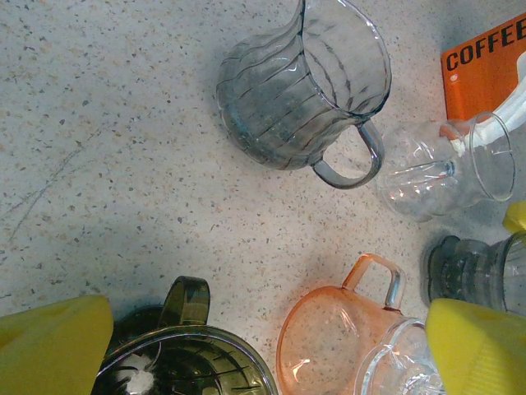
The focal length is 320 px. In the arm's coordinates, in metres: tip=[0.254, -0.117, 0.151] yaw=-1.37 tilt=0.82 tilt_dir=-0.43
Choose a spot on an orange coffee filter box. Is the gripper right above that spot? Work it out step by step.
Orange coffee filter box: at (479, 67)
Going straight down, the gripper lands at: (188, 287)
Offset right in the image: about 0.348 m
Offset up in the image: about 0.230 m
Image right, in the arm's axes = (cos(yaw), sin(yaw)) = (cos(-1.37), sin(-1.37)) = (0.199, -0.980)
Image up, in the arm's axes = (-sin(yaw), cos(yaw)) = (0.980, 0.199)
Move = offset right * image right + offset up * image up = 0.348 * (0.199, -0.980) + 0.230 * (0.980, 0.199) = (0.295, -0.295) m
Target = tip + move = (0.254, -0.117) + (0.295, -0.295) = (0.549, -0.412) m
Distance to move = sqrt(0.295^2 + (-0.295)^2) = 0.417 m
Lined up (within 0.02 m)? 0.417 >= 0.02, so no
